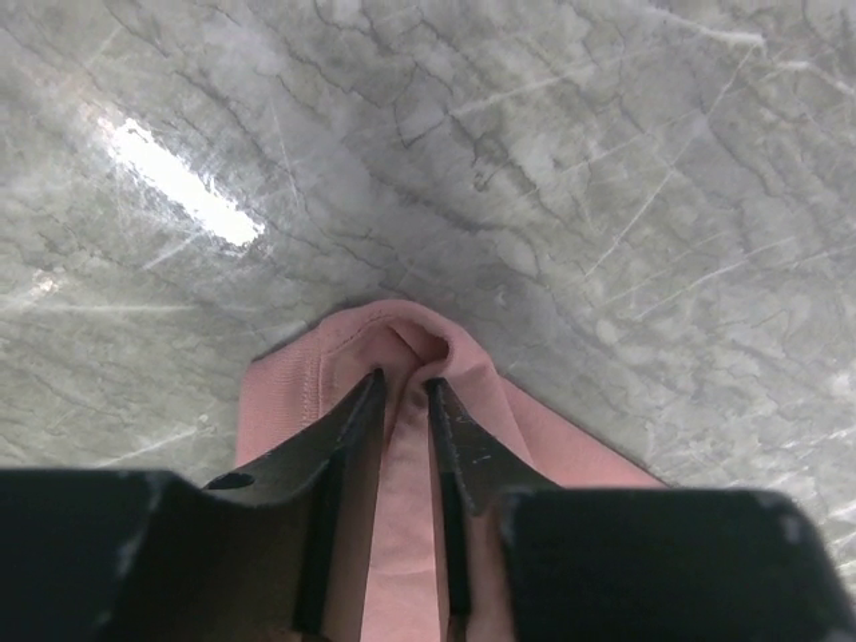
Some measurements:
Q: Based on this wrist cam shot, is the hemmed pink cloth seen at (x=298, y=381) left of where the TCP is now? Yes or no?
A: Yes.
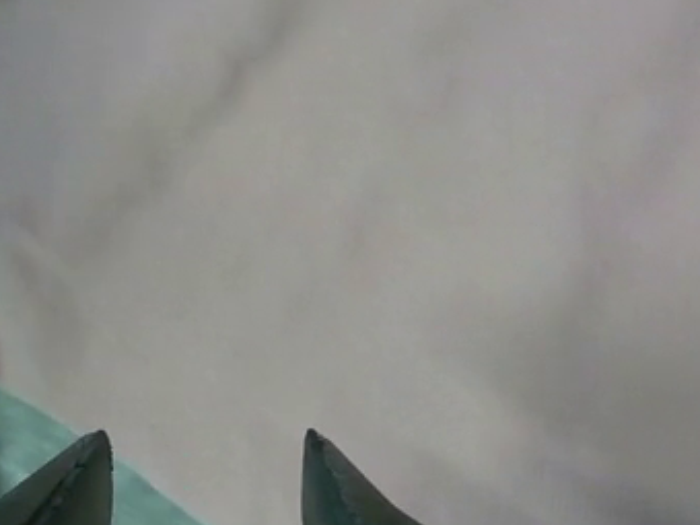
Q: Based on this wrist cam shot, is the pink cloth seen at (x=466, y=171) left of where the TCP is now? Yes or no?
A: No.
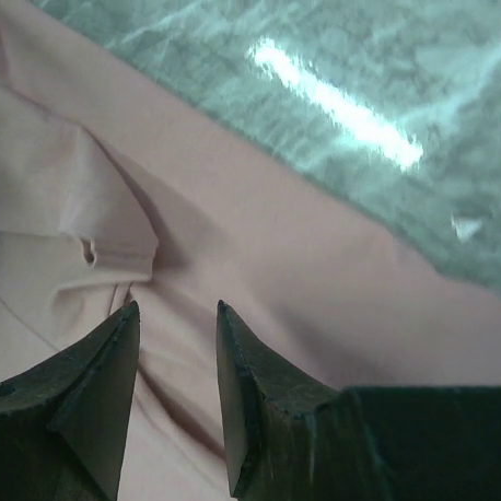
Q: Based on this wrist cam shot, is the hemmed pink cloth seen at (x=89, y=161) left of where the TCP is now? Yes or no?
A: Yes.
